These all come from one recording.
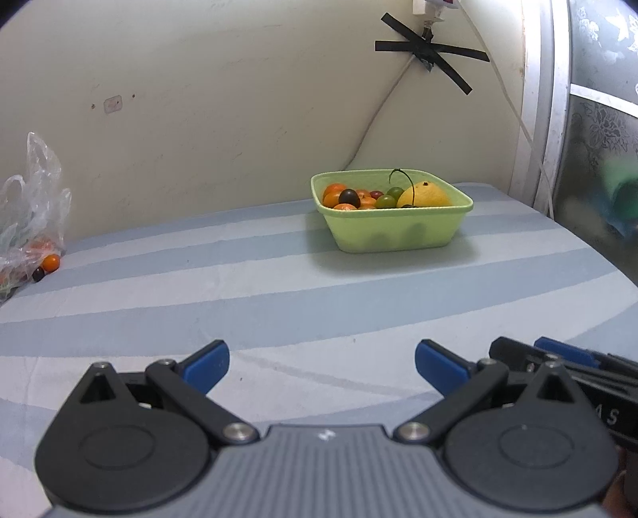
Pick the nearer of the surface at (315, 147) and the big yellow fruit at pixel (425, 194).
the big yellow fruit at pixel (425, 194)

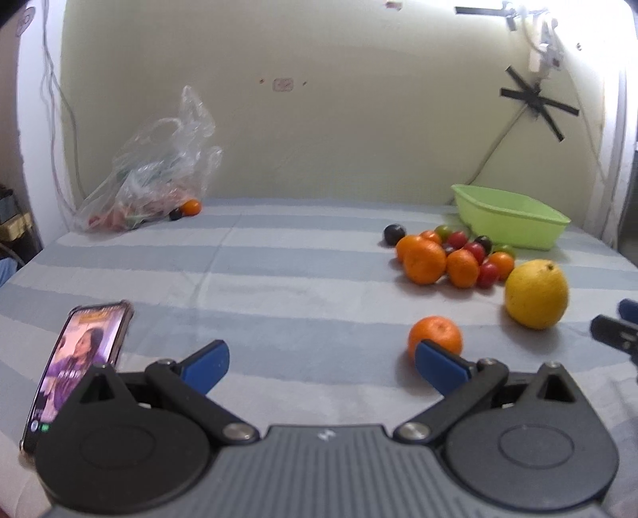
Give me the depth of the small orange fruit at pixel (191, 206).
44.1 centimeters

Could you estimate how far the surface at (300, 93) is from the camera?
44.6 centimeters

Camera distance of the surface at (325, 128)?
47.7 centimeters

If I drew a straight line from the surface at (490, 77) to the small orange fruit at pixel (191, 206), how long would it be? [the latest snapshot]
58.9 centimeters

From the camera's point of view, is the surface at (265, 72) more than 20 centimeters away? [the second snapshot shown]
yes

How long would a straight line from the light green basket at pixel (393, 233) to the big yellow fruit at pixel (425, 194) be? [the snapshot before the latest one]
6.1 centimeters

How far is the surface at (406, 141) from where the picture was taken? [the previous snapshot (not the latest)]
44.9 centimeters

